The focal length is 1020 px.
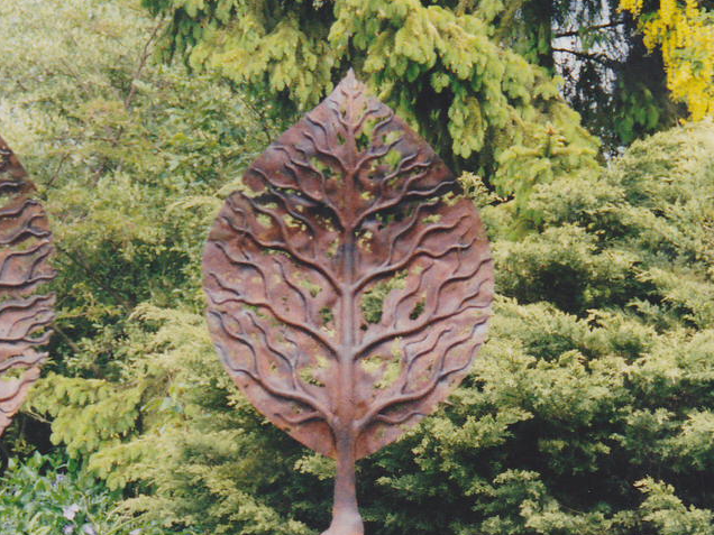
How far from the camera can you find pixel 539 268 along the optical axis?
13.2 ft

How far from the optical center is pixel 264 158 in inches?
102

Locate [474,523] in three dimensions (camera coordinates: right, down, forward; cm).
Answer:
(43, 94, 376)

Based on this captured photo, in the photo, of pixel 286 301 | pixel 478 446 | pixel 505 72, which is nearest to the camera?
pixel 286 301

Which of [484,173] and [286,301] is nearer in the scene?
[286,301]

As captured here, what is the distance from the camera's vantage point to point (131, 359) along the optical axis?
19.5 feet

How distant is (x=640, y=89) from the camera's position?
582 centimetres

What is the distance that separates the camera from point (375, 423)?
2.52 m

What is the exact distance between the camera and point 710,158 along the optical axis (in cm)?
420

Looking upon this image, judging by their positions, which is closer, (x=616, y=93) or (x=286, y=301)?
(x=286, y=301)

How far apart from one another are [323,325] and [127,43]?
5762 millimetres

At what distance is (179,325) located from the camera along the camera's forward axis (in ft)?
13.5

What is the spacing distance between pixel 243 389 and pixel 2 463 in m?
5.08

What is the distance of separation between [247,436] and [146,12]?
4.28 meters

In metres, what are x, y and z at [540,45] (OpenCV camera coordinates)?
(0.96, -1.16, 5.51)

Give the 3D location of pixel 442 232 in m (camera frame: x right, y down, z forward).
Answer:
(0.22, -0.09, 2.62)

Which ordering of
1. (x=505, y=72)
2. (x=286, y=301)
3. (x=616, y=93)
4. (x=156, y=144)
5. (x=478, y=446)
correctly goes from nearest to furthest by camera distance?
1. (x=286, y=301)
2. (x=478, y=446)
3. (x=505, y=72)
4. (x=616, y=93)
5. (x=156, y=144)

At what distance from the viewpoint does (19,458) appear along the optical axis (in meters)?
6.70

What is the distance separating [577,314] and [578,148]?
91 cm

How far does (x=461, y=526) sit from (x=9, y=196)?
2029 mm

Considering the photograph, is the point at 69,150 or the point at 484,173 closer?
the point at 484,173

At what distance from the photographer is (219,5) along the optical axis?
5368mm

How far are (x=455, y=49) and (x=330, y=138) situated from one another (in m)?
2.27
